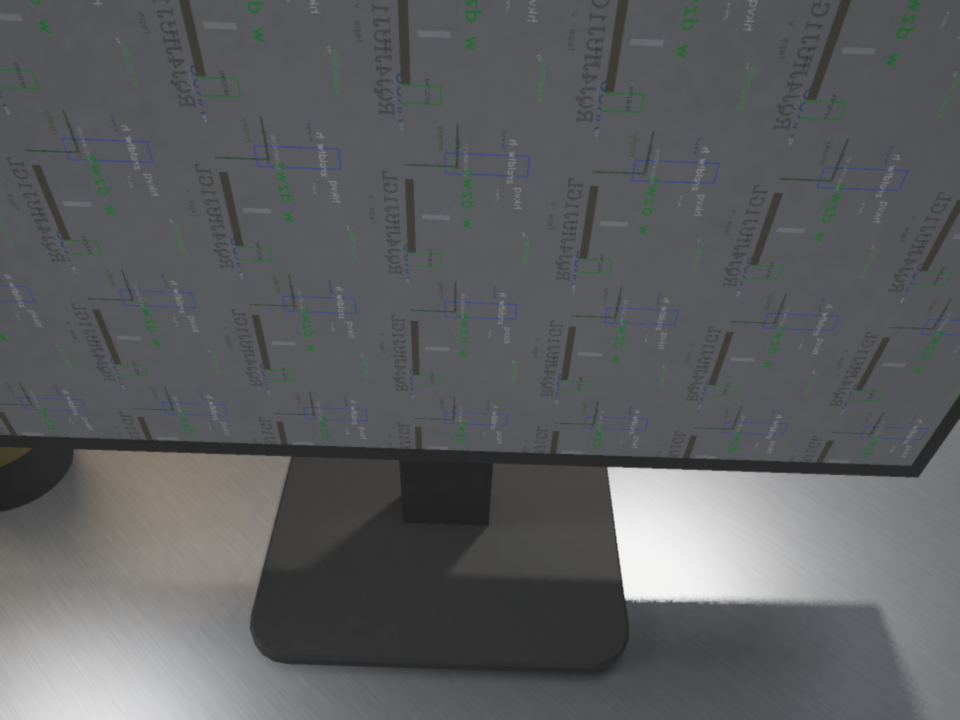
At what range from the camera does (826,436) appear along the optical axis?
1.313 feet

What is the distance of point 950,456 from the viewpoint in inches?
21.60

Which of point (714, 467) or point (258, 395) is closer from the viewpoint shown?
point (258, 395)

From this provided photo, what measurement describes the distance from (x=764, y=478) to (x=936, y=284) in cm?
23.0

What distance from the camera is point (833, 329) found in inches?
13.73

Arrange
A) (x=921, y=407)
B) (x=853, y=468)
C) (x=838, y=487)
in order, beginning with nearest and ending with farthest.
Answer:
(x=921, y=407), (x=853, y=468), (x=838, y=487)

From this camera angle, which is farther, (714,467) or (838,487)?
(838,487)

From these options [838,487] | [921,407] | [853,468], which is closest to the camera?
[921,407]

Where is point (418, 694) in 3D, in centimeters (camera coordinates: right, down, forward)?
(-3.4, 18.4, 41.1)

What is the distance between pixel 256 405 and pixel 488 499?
0.505 ft

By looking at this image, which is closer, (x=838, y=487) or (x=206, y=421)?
(x=206, y=421)

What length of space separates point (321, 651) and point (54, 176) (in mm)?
276

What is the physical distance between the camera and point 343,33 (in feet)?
0.852

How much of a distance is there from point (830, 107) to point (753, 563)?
1.000ft

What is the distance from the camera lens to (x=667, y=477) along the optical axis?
52.6 cm

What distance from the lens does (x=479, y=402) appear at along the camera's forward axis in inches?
15.22

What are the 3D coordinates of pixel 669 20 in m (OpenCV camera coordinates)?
(0.065, -0.116, 0.255)

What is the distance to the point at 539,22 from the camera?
10.08 inches

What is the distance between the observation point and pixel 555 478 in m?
0.509

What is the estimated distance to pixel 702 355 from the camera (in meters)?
0.361

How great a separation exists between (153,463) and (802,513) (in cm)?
44.8

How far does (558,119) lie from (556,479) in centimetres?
28.7

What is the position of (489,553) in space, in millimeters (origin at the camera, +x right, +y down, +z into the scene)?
(6, 121, 465)
